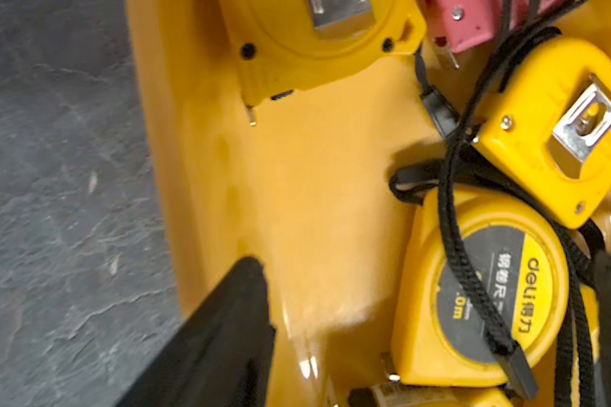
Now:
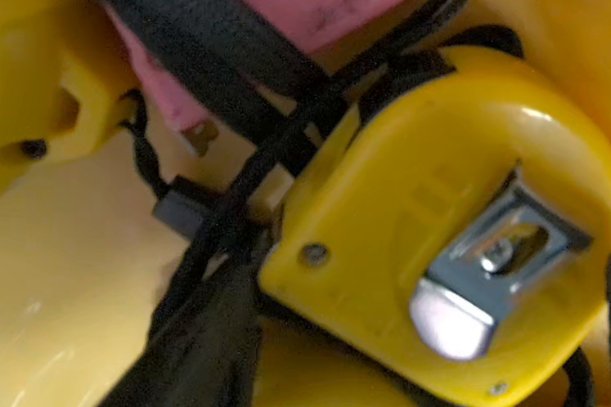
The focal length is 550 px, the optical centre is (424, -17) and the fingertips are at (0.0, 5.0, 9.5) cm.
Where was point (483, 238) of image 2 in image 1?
[579, 113]
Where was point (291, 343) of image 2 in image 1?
[479, 180]
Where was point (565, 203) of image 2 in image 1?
out of view
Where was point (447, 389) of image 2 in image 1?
[559, 206]
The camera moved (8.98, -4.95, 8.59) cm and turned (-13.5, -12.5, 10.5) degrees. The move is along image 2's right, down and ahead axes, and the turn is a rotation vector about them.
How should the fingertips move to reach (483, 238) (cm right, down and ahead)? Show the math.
Same point in image 1: (579, 113)
Lens distortion: small
With the camera's turn undone = (579, 113) rotated by (13.5, 12.5, -10.5) degrees = (725, -57)
Shift in y = -57 − 238 = -295 px
Pixels from centre = -57 − (-17) = -40 px
Depth = (focal length × move down − pixels from centre × move ahead) / shift = (550 × (-4.95) − (-40) × 8.59) / (-295) = (-2722.5 − (-343.6)) / (-295) = -2378.9 / (-295) = 8.1 cm
Right of the camera ≈ 0.9 cm
Down from the camera ≈ 3.5 cm
Offset = (right, down, depth) − fingertips = (0.9, 3.5, 8.1) − (0.0, 5.0, 9.5) = (0.9, -1.5, -1.4) cm
Would the fingertips close on that exact spot? no
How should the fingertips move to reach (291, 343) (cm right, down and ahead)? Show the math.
Same point in image 1: (479, 180)
Lens distortion: small
With the camera's turn undone = (479, 180) rotated by (13.5, 12.5, -10.5) degrees = (622, 25)
Shift in x = 622 − 291 = 331 px
Pixels from centre = 622 − 424 = 198 px
Depth = (focal length × move right − pixels from centre × move ahead) / shift = (550 × 8.98 − 198 × 8.59) / 331 = (4939 − 1700.82) / 331 = 3238.18 / 331 = 9.8 cm
Right of the camera ≈ -2.4 cm
Down from the camera ≈ 6.0 cm
Offset = (right, down, depth) − fingertips = (-2.4, 6.0, 9.8) − (0.0, 5.0, 9.5) = (-2.4, 1.0, 0.3) cm
Would the fingertips close on that exact spot? maybe
